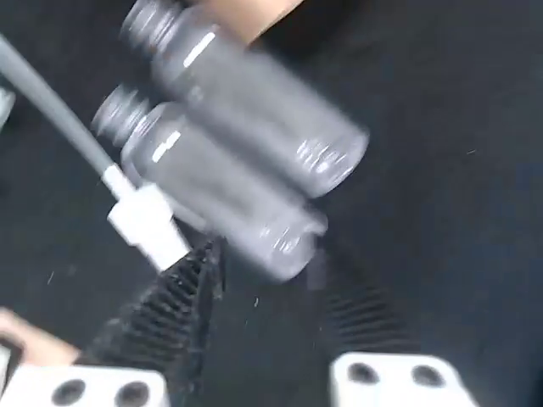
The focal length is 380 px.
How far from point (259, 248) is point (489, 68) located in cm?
17.6

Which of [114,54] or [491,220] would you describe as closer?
[114,54]

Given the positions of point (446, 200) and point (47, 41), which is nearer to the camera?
point (47, 41)

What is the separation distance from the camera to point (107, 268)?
19.6 cm

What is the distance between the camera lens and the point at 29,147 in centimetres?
17.6

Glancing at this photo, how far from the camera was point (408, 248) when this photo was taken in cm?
24.0

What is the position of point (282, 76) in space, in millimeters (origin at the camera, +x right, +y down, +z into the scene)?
(7, -55, 173)

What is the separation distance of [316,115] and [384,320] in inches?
4.15

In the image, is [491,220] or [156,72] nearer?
[156,72]

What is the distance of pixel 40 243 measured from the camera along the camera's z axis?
0.609ft

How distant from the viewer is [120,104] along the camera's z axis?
180mm

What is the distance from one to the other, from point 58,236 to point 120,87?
77 mm

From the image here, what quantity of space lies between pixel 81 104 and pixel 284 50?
0.102 metres

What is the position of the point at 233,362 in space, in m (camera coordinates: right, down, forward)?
(-0.019, 0.095, 0.226)

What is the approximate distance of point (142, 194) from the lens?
18.2cm

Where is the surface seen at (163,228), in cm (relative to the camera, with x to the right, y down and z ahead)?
(-5.0, 1.4, 18.8)

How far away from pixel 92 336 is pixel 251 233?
0.105 m

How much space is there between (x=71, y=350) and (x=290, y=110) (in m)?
0.166

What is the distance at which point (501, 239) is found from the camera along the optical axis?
25.5cm

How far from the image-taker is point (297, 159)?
6.93 inches

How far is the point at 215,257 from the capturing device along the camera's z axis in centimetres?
12.2
